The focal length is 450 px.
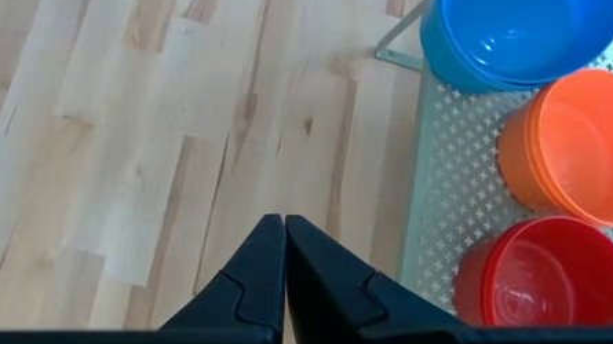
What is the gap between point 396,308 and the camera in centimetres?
6.6

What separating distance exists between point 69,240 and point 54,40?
0.674ft

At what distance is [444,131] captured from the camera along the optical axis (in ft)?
1.271

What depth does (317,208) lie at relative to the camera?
485mm

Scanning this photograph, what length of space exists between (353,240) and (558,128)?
215mm

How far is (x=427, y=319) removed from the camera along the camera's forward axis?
0.208 ft

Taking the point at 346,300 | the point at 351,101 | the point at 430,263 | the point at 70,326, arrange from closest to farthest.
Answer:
the point at 346,300 → the point at 430,263 → the point at 70,326 → the point at 351,101

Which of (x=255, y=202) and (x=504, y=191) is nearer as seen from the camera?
(x=504, y=191)

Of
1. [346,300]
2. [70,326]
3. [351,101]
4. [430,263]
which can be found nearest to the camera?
[346,300]

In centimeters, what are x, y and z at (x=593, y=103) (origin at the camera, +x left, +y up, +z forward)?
(-23.3, 5.6, 39.5)

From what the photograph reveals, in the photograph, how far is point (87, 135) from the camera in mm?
423

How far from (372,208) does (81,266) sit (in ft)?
0.999

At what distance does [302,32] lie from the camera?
0.519 m

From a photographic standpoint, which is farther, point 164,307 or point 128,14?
point 128,14

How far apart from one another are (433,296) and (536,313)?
8.3cm

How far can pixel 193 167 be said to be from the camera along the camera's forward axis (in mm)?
451

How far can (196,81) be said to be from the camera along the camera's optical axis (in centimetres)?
46.9

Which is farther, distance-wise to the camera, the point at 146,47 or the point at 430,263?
the point at 146,47

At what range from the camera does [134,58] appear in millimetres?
452

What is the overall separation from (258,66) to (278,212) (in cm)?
16.3

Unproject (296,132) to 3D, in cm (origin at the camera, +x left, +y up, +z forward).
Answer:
(1.2, 4.3, 49.4)

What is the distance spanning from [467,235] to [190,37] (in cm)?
33.6

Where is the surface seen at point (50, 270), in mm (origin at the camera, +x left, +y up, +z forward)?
(238, -92, 391)
